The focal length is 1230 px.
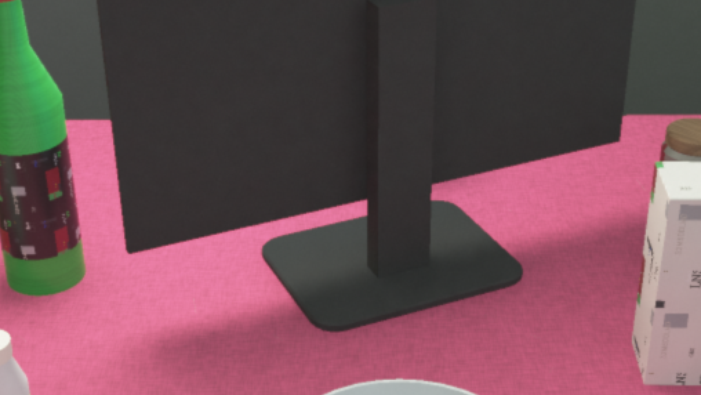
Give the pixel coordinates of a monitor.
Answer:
[358,61]

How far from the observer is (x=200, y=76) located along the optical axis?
1028mm

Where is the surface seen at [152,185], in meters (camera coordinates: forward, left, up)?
(1.055, 0.170, 0.010)

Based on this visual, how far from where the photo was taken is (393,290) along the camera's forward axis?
1152 millimetres

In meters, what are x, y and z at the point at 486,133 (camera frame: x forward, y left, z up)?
(1.181, -0.130, 0.061)

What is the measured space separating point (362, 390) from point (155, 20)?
337 millimetres

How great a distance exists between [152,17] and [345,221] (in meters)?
0.36

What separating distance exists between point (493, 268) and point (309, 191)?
0.20 meters

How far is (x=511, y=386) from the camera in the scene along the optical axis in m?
1.04

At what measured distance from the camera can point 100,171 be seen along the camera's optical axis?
54.61 inches

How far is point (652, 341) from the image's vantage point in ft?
3.34

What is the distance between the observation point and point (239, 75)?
104.3cm

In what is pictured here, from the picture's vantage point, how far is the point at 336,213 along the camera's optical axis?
1300 millimetres

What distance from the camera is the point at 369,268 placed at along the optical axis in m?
1.19
